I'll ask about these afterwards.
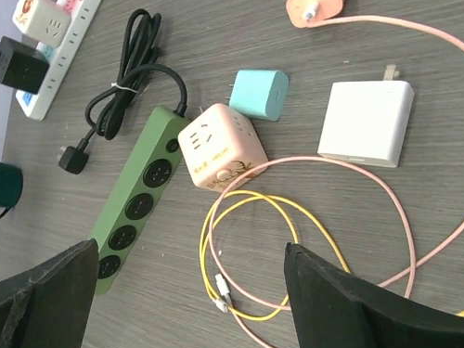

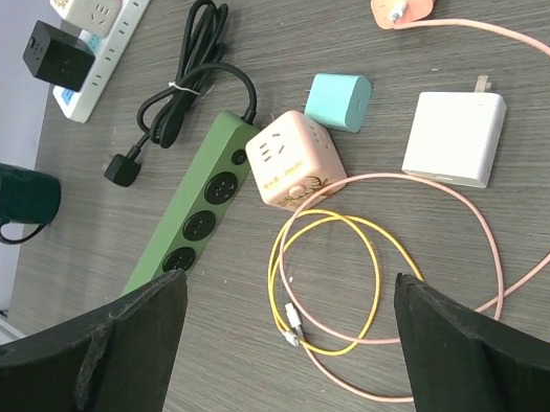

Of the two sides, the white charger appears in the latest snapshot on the right.
